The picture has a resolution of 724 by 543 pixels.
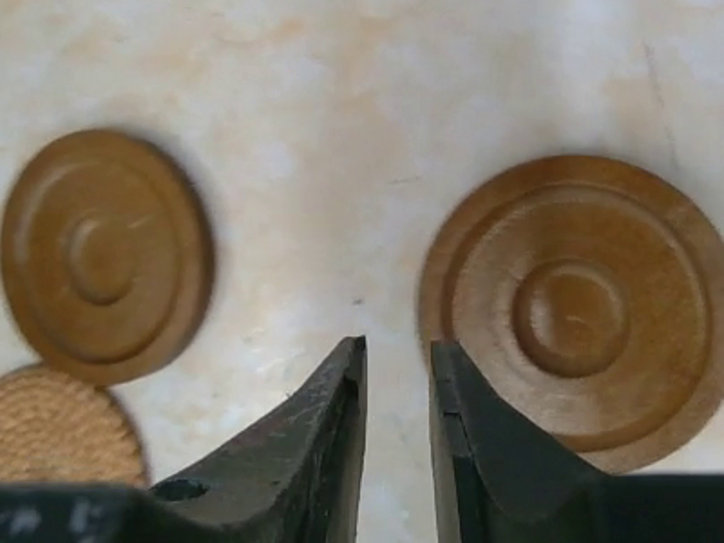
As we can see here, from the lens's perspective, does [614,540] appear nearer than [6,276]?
Yes

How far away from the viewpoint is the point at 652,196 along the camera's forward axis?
8.81 inches

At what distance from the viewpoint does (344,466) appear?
0.110 metres

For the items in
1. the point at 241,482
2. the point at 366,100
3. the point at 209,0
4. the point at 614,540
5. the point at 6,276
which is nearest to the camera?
the point at 614,540

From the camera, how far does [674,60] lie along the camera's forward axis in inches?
8.86

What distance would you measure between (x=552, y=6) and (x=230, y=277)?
163 millimetres

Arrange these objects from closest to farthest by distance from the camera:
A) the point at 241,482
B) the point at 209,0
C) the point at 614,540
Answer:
the point at 614,540 < the point at 241,482 < the point at 209,0

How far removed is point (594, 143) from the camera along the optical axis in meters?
0.237

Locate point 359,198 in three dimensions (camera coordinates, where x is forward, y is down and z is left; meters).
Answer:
(0.272, -0.028, 0.001)

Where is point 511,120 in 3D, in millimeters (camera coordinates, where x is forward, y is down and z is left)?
(247, -54, -53)

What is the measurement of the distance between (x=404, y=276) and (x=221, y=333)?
84 millimetres

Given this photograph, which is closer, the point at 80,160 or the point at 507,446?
the point at 507,446

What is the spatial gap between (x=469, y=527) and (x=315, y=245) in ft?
0.701

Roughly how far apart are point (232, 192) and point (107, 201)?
5.7cm

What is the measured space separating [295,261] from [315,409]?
0.613 ft

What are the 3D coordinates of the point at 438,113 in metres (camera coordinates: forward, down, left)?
(0.257, -0.058, -0.028)

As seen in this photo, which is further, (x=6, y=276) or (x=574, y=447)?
(x=6, y=276)

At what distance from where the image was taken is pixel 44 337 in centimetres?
32.4

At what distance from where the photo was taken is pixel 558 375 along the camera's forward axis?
244 mm

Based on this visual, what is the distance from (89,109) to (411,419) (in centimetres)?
19.4

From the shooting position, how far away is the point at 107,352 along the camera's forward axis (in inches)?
12.26

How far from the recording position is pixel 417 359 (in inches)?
10.55

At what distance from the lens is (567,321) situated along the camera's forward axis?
241 millimetres
